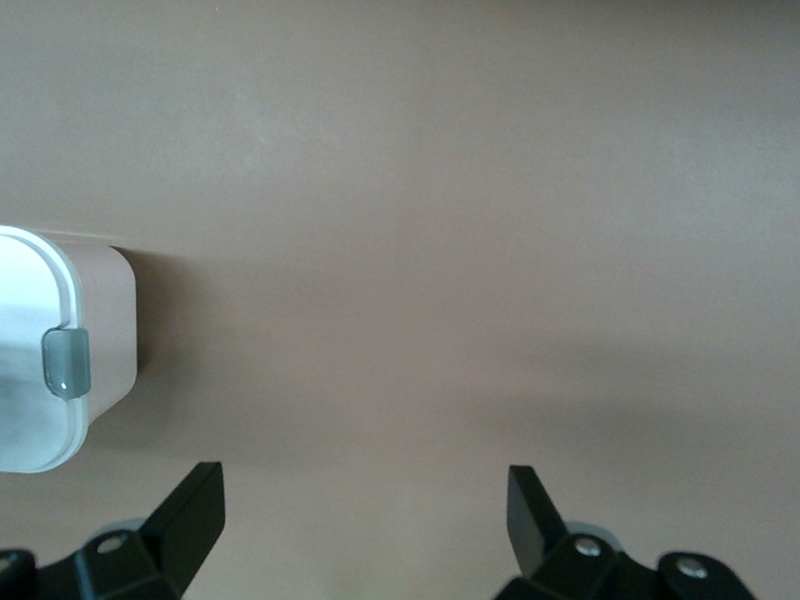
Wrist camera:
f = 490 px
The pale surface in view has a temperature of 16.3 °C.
What's the sideways correction so the jaws line up with the grey clip at [65, 363]? Use centimeters. Round it.

29 cm left

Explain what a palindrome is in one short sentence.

A palindrome is a word or phrase that reads the same forwards and backwards.

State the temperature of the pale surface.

The pale surface is at 16.3 °C.

what's the forward distance to the grey clip at [65, 363] from the fingertips along the approach axis
Use centimeters. Round it.

Around 27 cm

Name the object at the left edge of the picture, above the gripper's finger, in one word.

Container

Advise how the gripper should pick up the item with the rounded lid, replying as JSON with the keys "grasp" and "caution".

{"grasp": "close the jaws on opposite side walls below the lid", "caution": "avoid pulling on the latch, which could pop the lid open"}

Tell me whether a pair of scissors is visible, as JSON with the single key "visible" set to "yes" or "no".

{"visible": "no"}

